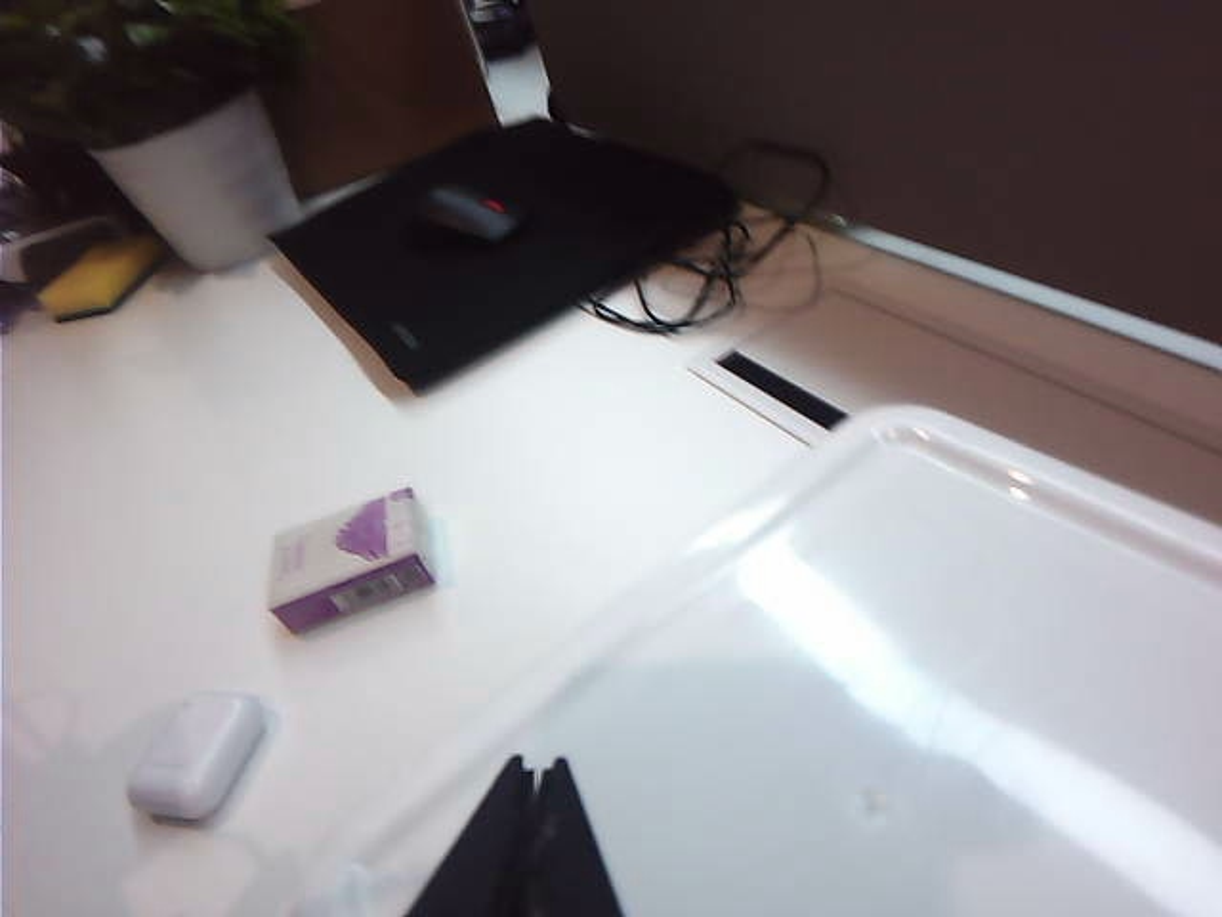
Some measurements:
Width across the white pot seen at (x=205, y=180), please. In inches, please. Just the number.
5.2
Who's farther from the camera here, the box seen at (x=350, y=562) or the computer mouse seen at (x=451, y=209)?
computer mouse
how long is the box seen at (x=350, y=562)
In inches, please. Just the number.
3.1
